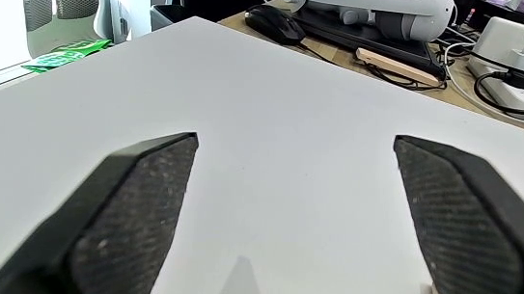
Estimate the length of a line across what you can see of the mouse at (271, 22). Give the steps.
Physical size ≈ 10.3 cm
Endpoints: (248, 9), (302, 39)
Size in pixels = sqrt((302 - 248)^2 + (39 - 9)^2) = 62 px
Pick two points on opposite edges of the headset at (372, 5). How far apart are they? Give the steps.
Physical size ≈ 26.0 cm
Endpoints: (298, 5), (454, 5)
Size in pixels = 454 - 298 = 156 px
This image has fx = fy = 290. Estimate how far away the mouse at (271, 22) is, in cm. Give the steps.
Depth = focal length * physical size / size in pixels = 290 * 10.3 / 62 = 48.2 cm
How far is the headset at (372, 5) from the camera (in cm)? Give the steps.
Depth = focal length * physical size / size in pixels = 290 * 26.0 / 156 = 48.3 cm
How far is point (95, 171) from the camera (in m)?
0.07
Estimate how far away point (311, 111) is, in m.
0.30
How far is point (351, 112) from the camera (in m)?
0.32
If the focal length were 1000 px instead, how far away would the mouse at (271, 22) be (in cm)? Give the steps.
Depth = focal length * physical size / size in pixels = 1000 * 10.3 / 62 = 166.1 cm
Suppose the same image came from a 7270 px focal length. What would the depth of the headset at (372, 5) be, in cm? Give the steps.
Depth = focal length * physical size / size in pixels = 7270 * 26.0 / 156 = 1211.7 cm
